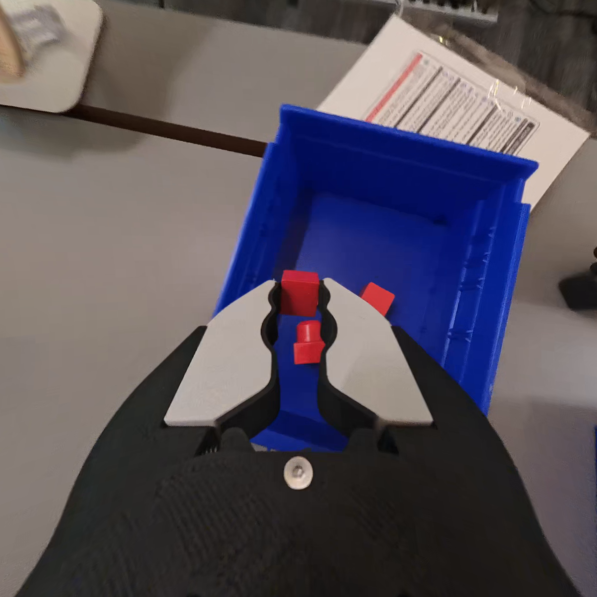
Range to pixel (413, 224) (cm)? 29.7
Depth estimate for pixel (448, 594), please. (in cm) 3.7
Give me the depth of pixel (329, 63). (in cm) 32.4
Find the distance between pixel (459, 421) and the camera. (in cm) 6.3
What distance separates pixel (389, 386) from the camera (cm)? 7.2
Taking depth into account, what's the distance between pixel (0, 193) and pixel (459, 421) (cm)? 52.3
